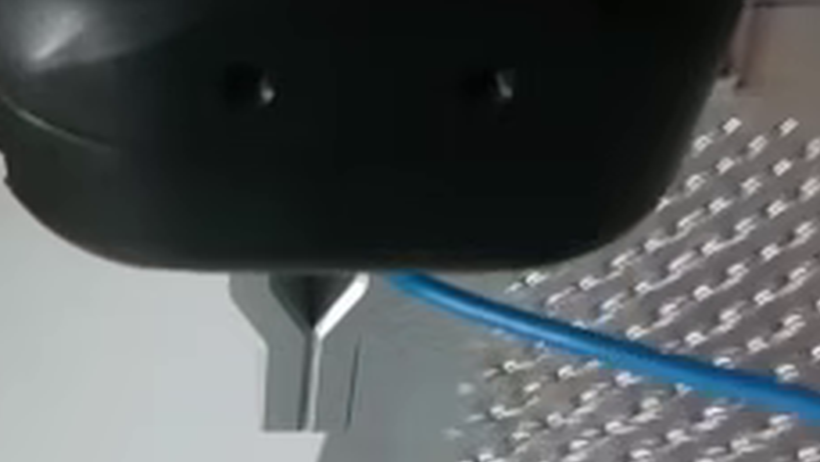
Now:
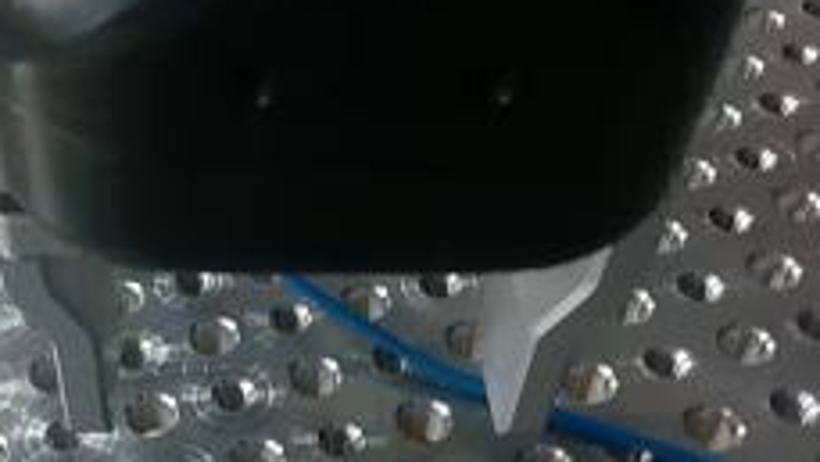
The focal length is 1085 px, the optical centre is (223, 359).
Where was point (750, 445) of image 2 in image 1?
out of view
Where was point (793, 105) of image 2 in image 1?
out of view
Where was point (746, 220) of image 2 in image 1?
out of view
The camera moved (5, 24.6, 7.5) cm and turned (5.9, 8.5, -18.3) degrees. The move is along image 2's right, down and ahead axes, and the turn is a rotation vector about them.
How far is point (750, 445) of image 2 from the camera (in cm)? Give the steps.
Same point in image 1: out of view, so can't triangulate
Depth: about 17.0 cm
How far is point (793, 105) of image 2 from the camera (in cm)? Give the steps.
Same point in image 1: out of view, so can't triangulate
Depth: about 22.6 cm
